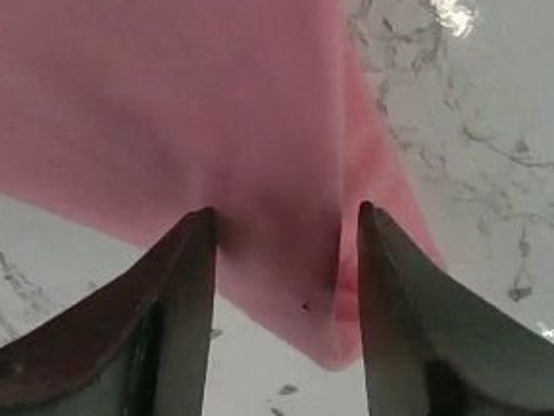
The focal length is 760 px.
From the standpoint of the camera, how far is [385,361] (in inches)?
4.61

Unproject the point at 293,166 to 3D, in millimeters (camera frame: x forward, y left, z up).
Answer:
(154, -3, 9)

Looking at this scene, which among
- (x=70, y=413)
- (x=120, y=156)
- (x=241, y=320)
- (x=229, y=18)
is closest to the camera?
(x=70, y=413)

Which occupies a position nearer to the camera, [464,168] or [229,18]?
[229,18]

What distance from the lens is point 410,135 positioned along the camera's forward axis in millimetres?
158

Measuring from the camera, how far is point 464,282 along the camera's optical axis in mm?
189

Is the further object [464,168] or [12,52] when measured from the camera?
[464,168]

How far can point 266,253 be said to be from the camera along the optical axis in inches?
6.59

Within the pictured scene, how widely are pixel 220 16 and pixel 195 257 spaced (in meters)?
0.04

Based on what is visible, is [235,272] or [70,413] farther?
[235,272]

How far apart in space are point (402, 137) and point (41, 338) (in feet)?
0.31

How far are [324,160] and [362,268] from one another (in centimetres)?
2.3

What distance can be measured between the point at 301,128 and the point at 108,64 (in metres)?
0.04

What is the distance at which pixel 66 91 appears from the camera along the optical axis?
5.72 inches

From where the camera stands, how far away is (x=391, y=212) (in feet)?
0.55

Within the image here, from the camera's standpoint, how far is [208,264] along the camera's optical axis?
0.14 m

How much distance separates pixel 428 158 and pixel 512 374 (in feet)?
0.30

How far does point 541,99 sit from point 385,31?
0.04 m

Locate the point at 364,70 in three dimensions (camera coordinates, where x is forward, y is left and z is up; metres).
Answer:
(0.147, -0.017, 0.027)

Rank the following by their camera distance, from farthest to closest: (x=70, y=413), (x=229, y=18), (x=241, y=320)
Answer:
(x=241, y=320) → (x=229, y=18) → (x=70, y=413)

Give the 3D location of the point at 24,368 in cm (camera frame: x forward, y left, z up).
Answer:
(7.6, 2.5, -1.6)

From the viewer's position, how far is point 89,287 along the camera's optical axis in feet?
0.62

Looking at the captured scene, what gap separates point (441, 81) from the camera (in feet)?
0.49
